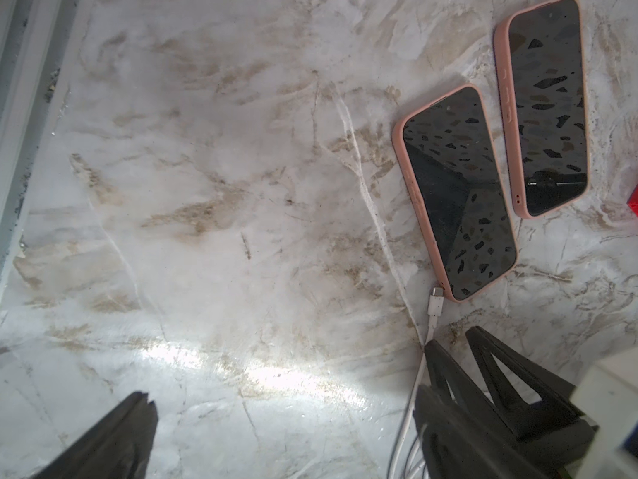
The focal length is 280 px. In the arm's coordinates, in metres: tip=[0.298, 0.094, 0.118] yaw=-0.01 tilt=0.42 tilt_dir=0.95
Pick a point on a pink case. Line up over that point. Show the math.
Pink case: pixel (503, 29)
Where the gripper would land: (247, 302)
Offset right in the picture: about 0.190 m
Offset up in the picture: about 0.183 m
Picture right, in the arm's axes = (cos(yaw), sin(yaw)) = (cos(-0.01), sin(-0.01)) = (1.000, -0.010)
Picture up, in the arm's axes = (-sin(yaw), cos(yaw)) = (0.010, 1.000)
Move = offset right * picture right + offset up * picture up = 0.190 * (1.000, -0.010) + 0.183 * (0.010, 1.000) = (0.192, 0.181) m
New position = tip + move = (0.298, 0.094) + (0.192, 0.181) = (0.490, 0.275) m
Length of the move = sqrt(0.192^2 + 0.181^2) = 0.264 m
Lined up to begin with (within 0.02 m)? 0.264 >= 0.02, so no
